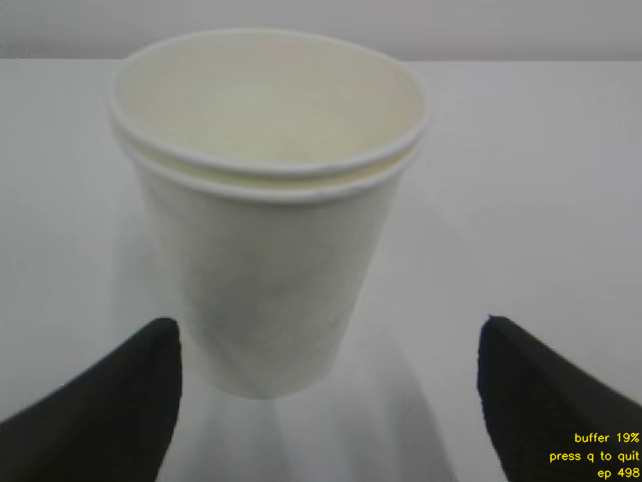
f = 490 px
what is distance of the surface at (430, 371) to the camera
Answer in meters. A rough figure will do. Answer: 0.16
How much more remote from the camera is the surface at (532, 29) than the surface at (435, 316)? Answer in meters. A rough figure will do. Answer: 0.22
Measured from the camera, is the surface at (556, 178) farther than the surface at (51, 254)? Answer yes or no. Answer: yes
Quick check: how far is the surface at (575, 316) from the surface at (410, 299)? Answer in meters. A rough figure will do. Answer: 0.06
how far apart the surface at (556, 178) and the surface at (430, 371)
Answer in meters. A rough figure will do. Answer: 0.16
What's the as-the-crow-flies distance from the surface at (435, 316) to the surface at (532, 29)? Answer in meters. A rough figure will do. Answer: 0.32
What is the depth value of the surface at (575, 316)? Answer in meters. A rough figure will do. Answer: 0.19
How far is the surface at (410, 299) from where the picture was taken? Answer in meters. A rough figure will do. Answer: 0.19
